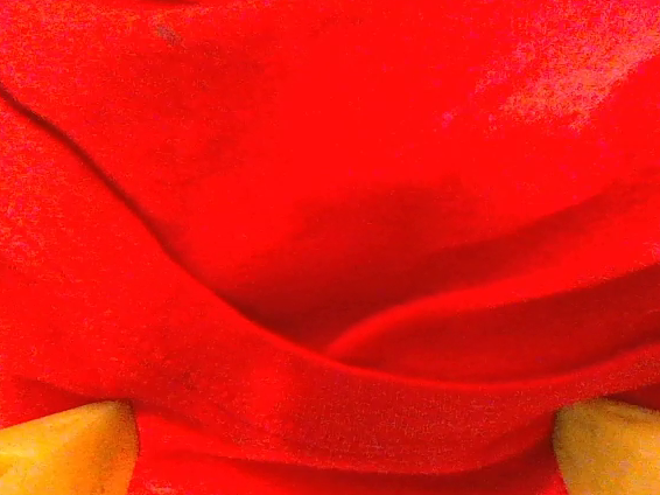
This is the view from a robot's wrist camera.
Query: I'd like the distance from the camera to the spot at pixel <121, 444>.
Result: The camera sees the spot at pixel <121, 444> at a depth of 90 mm.
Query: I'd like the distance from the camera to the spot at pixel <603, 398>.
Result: The camera sees the spot at pixel <603, 398> at a depth of 85 mm.
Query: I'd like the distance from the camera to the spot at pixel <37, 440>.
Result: The camera sees the spot at pixel <37, 440> at a depth of 74 mm.
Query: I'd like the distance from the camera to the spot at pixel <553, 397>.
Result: The camera sees the spot at pixel <553, 397> at a depth of 87 mm.
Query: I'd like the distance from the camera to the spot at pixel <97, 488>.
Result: The camera sees the spot at pixel <97, 488> at a depth of 82 mm.
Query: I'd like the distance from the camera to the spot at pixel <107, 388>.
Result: The camera sees the spot at pixel <107, 388> at a depth of 95 mm.
